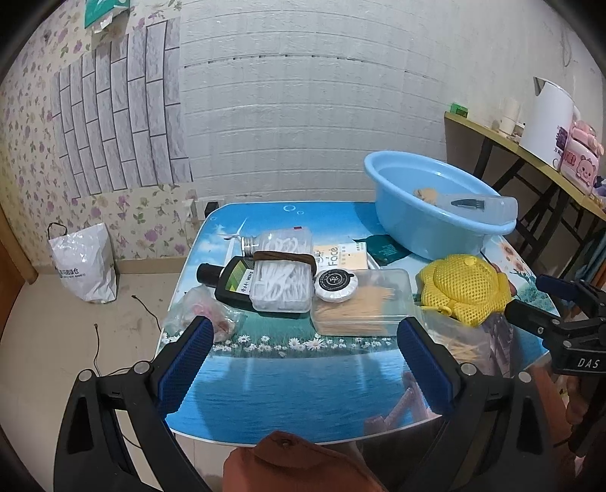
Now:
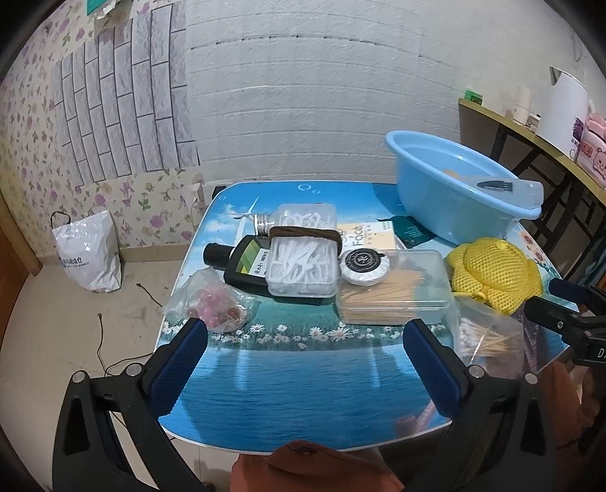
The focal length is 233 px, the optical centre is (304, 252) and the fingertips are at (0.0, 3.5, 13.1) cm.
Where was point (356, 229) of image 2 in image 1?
[332, 251]
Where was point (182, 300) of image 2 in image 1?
[179, 314]
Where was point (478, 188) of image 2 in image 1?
[450, 208]
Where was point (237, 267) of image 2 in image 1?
[226, 285]
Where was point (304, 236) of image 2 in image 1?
[282, 260]
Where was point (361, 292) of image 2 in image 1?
[334, 308]
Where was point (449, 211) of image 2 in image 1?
[423, 230]
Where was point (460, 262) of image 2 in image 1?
[430, 278]
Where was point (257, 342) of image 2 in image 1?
[243, 351]
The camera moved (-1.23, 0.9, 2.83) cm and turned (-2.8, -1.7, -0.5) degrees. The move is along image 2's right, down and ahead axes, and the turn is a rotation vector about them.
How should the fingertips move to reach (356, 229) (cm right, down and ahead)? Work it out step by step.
Same point in image 1: (332, 251)
Lens distortion: small
With the camera's turn undone = (332, 251) rotated by (2.8, 1.7, 0.5) degrees = (339, 240)
Disparity in x = 339 − 356 = -17 px
Pixels from centre = 339 − 304 = 35 px
Depth = (focal length × move right − pixels from centre × move ahead) / disparity = (233 × (-1.23) − 35 × 2.83) / (-17) = (-286.59 − 99.05) / (-17) = -385.64 / (-17) = 22.7 cm
Right of the camera = (x − centre x) × depth / focal length = (356 − 304) × 22.7 / 233 = 5.1 cm
Down from the camera = (y − centre y) × depth / focal length = (229 − 252) × 22.7 / 233 = -2.2 cm
From the fingertips = (right, down, depth) − fingertips = (5.1, -2.2, 22.7) − (0.0, 3.5, 13.1) = (5.1, -5.7, 9.6) cm
If I closed now, would that point be between the fingertips? no
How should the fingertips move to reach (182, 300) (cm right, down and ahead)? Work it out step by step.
Same point in image 1: (179, 314)
Lens distortion: too large to triangulate
Estimated depth ≈ 17.0 cm
Right of the camera ≈ -10.0 cm
Down from the camera ≈ 3.9 cm
From the fingertips = (right, down, depth) − fingertips = (-10.0, 3.9, 17.0) − (0.0, 3.5, 13.1) = (-10.0, 0.4, 3.9) cm
If I closed now, would that point be between the fingertips? no
